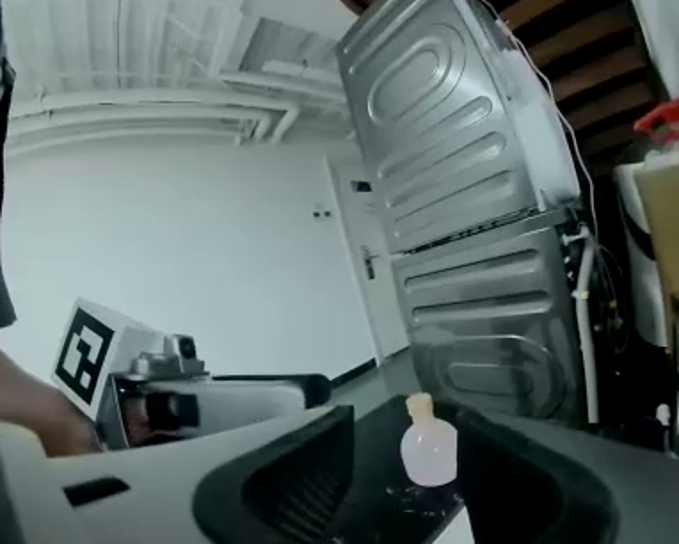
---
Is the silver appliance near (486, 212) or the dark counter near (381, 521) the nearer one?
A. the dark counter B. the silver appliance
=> A.
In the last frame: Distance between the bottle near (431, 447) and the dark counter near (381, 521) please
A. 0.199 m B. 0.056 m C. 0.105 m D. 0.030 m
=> C.
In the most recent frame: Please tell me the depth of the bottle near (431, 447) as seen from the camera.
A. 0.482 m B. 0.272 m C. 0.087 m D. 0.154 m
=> B.
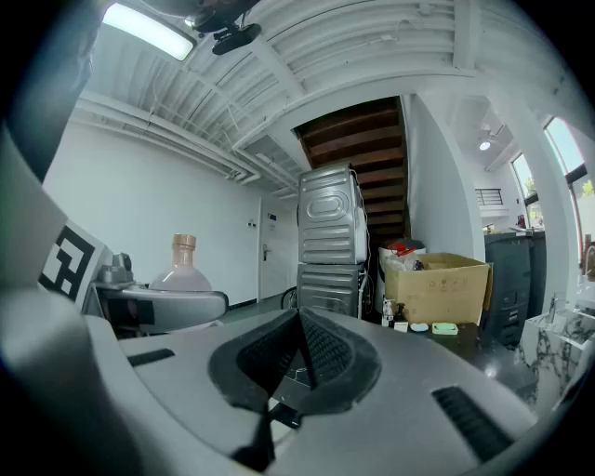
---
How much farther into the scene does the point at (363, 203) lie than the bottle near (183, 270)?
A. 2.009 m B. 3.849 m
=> A.
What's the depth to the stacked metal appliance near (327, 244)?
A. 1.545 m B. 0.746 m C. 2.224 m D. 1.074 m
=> D.
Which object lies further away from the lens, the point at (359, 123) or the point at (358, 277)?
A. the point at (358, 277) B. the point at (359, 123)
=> B.
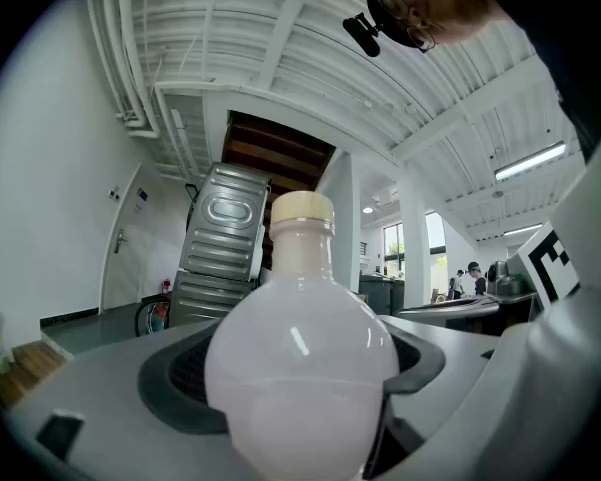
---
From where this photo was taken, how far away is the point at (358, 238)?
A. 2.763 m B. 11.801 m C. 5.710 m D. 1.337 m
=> D.
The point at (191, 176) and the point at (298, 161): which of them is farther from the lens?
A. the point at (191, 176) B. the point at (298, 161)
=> A.
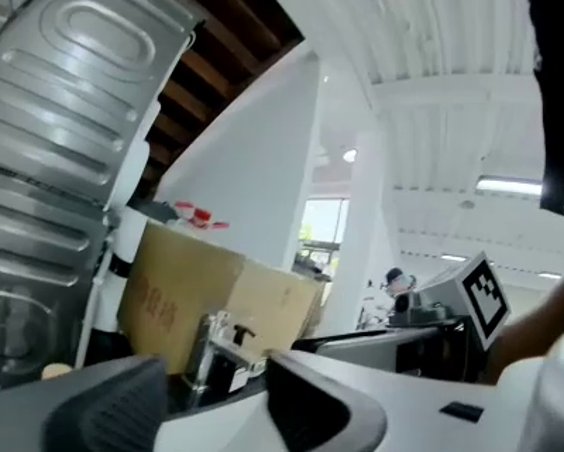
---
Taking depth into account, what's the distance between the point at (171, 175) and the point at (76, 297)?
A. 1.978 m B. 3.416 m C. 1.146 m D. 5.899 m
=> A.
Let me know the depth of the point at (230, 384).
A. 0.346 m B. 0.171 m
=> A.
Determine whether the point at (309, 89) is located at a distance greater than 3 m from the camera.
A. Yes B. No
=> B.
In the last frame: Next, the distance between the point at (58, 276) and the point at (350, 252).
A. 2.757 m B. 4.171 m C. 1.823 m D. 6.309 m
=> C.
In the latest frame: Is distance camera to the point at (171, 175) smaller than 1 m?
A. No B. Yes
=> A.
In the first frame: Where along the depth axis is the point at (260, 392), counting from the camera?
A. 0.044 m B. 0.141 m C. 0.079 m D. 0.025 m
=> B.
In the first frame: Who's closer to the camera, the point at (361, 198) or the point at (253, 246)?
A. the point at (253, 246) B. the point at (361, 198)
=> A.
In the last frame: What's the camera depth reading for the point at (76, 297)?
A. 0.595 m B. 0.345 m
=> B.
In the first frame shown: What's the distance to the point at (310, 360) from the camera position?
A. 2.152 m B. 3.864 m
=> A.
